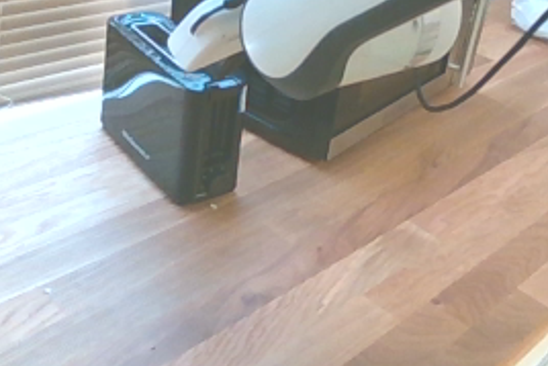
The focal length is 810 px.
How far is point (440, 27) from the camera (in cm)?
61.5
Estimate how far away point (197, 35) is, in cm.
69.9
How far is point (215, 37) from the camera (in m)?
0.691
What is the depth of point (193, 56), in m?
0.710
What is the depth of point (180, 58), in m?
0.721
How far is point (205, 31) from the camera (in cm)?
69.3
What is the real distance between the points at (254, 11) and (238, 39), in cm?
16.7
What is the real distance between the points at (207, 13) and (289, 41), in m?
0.143
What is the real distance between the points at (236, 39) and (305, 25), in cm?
19.9
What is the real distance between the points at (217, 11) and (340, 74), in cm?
16.0
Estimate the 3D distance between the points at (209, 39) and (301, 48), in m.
0.165
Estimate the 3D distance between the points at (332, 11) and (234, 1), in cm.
17.3
